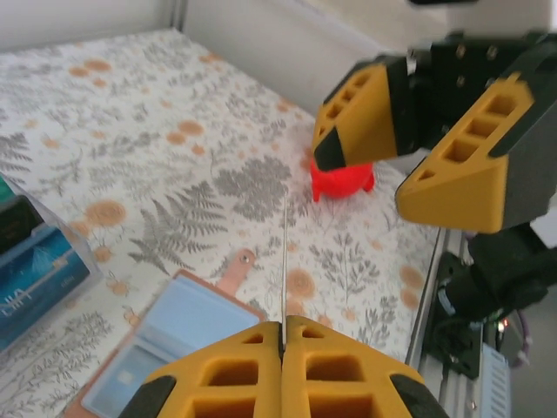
Query: How much further from the camera does the surface at (80,236) appear to be than the surface at (526,115)? Roughly is fine.
Result: 235 millimeters.
Query: How much further from the camera does the surface at (192,43) appear to be than the surface at (213,110)? Roughly is fine.
Result: 154 millimeters.
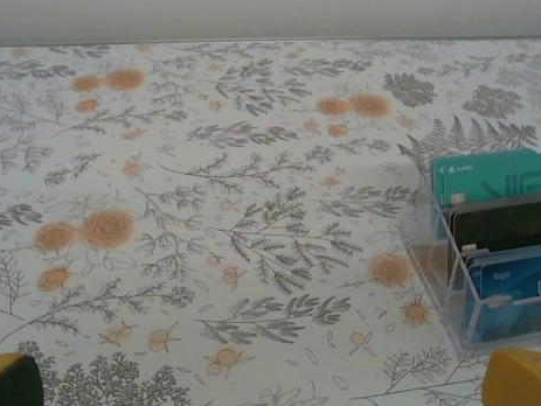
Query: How much further from the camera does the surface at (515,63) appear to be than the surface at (272,179)? Roughly is fine.
Result: 155 millimeters.
